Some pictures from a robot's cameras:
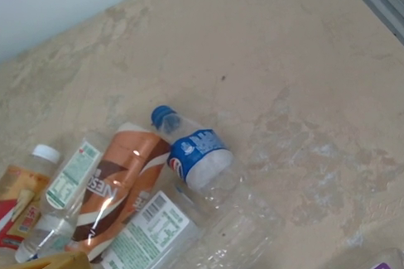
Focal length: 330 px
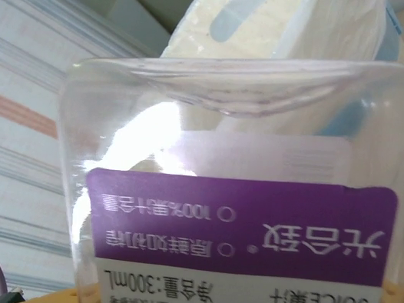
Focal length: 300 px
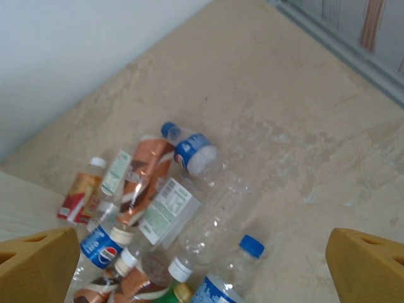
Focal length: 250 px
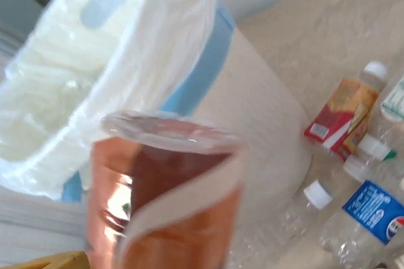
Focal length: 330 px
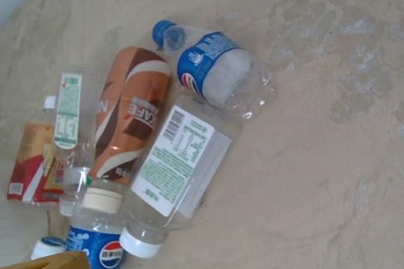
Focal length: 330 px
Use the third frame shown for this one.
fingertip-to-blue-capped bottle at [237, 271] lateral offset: Right: 0.047 metres.
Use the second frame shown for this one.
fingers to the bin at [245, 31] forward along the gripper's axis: 0.340 metres.
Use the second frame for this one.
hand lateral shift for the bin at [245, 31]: Right: 0.007 metres.
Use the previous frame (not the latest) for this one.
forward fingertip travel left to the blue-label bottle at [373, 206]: 0.196 metres.
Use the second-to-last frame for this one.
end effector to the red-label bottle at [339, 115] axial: 0.291 metres.
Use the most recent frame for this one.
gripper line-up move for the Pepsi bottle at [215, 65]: Left: 0.035 metres, up: 0.009 metres.
